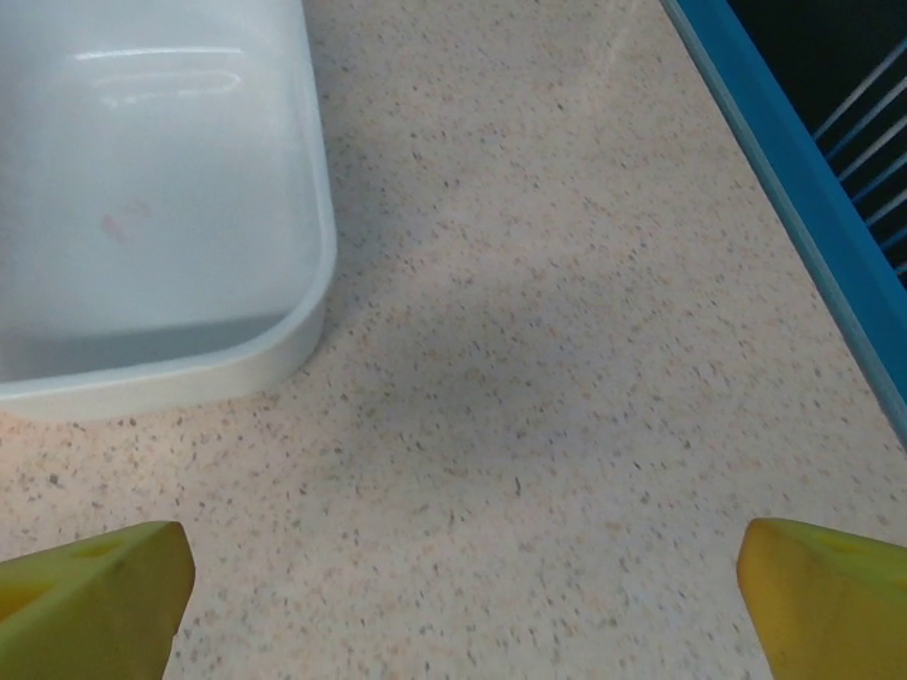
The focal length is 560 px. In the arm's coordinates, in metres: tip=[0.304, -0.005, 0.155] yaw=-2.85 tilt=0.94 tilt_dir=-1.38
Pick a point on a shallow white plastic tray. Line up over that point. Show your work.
Shallow white plastic tray: at (167, 234)
Spot straight below the gripper: (414, 595)
Error right in the picture ≈ -0.127 m
Error up in the picture ≈ 0.161 m
Picture right, in the arm's axes = (cos(yaw), sin(yaw)) = (cos(-2.85), sin(-2.85)) = (-0.958, -0.287)
Picture up, in the arm's axes = (-sin(yaw), cos(yaw)) = (0.287, -0.958)
Move = error right · picture right + error up · picture up = -0.127 · (-0.958, -0.287) + 0.161 · (0.287, -0.958) = (0.168, -0.118) m
New position = tip + move = (0.304, -0.005) + (0.168, -0.118) = (0.472, -0.123) m
Length of the move = √(0.168² + (-0.118)²) = 0.205 m
Lined up to begin with (within 0.02 m)? 0.205 ≥ 0.02, so no
